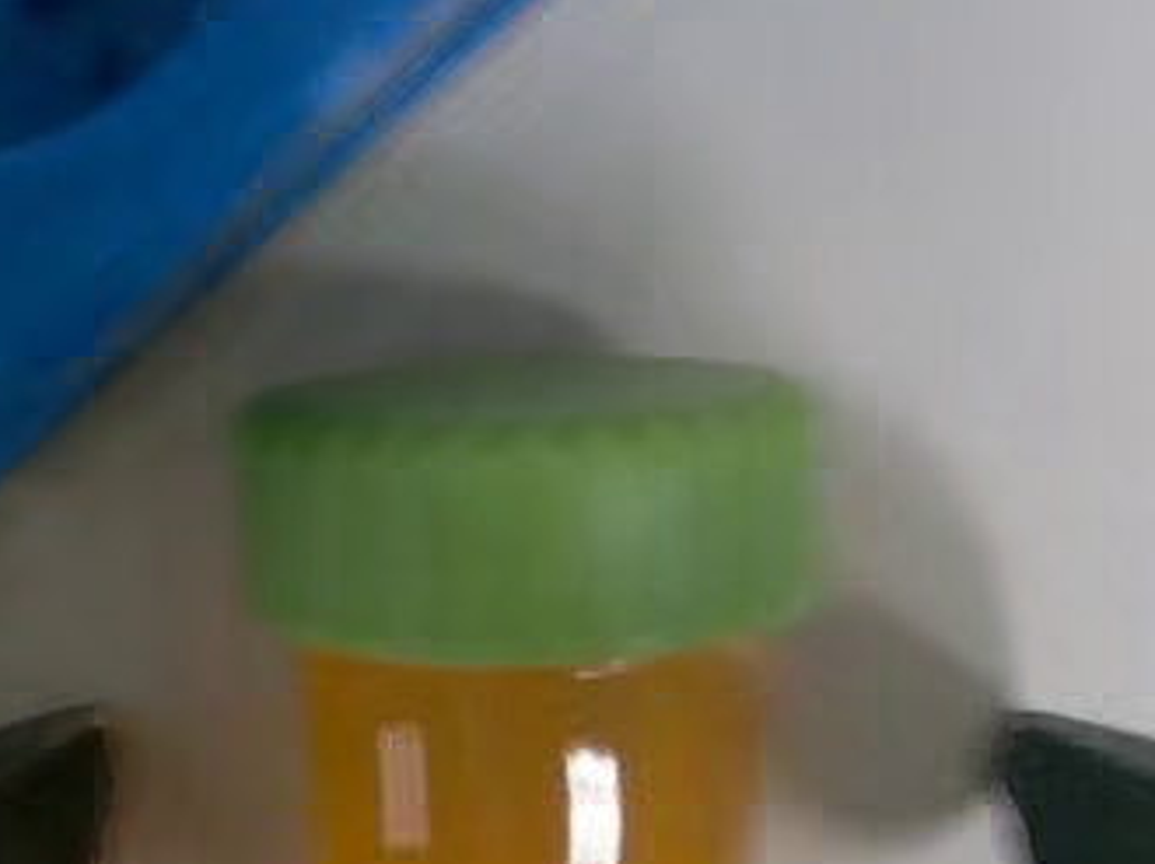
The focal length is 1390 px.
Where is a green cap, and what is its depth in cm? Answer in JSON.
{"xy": [495, 512], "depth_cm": 7.1}
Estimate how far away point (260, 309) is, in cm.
9.3
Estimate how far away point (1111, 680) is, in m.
0.10
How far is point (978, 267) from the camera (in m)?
0.09
